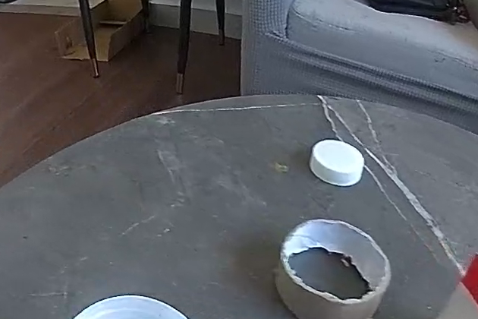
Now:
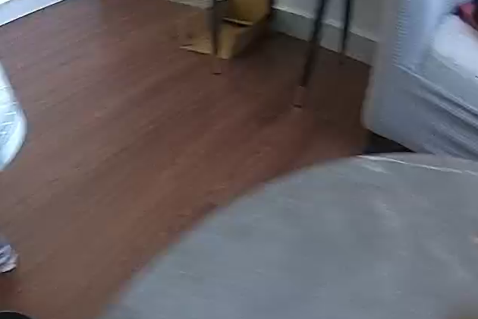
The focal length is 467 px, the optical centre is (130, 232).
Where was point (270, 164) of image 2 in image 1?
hidden
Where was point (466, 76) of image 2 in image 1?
[334, 29]
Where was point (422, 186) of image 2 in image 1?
[216, 127]
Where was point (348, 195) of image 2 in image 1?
[128, 151]
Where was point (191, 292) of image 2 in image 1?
out of view
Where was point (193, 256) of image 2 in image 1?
out of view
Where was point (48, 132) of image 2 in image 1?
out of view
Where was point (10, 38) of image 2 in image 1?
out of view
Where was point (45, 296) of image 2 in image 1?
out of view
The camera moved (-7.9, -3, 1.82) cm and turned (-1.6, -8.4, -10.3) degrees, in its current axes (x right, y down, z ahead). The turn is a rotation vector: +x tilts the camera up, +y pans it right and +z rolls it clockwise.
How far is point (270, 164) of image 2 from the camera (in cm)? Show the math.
Same point in image 1: hidden, so can't triangulate
Depth by eye ~ 107.6 cm
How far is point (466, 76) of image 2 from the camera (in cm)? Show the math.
Same point in image 1: (334, 29)
Lens distortion: too large to triangulate
Depth by eye ~ 71.6 cm
